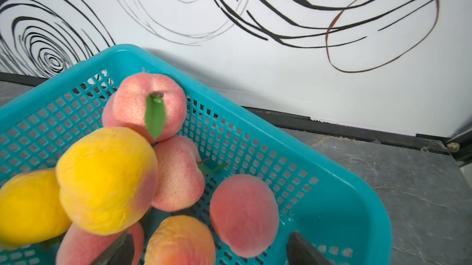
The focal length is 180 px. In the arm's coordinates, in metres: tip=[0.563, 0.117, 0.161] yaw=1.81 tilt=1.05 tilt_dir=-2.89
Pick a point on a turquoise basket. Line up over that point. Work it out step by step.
Turquoise basket: pixel (330, 206)
Where the gripper would land: (211, 234)
Error right in the picture: about 0.114 m
Error up in the picture: about 0.023 m
Picture right, in the arm's axes = (cos(yaw), sin(yaw)) = (cos(1.81), sin(1.81)) = (-0.237, 0.972)
Picture up, in the arm's axes = (-sin(yaw), cos(yaw)) = (-0.972, -0.237)
Move = error right * picture right + error up * picture up = 0.114 * (-0.237, 0.972) + 0.023 * (-0.972, -0.237) = (-0.049, 0.105) m
Goal = tip + move = (0.563, 0.117) + (-0.049, 0.105) = (0.514, 0.222) m
Length of the move = sqrt((-0.049)^2 + 0.105^2) = 0.116 m
Lined up before moving (within 0.02 m)? 0.116 >= 0.02, so no
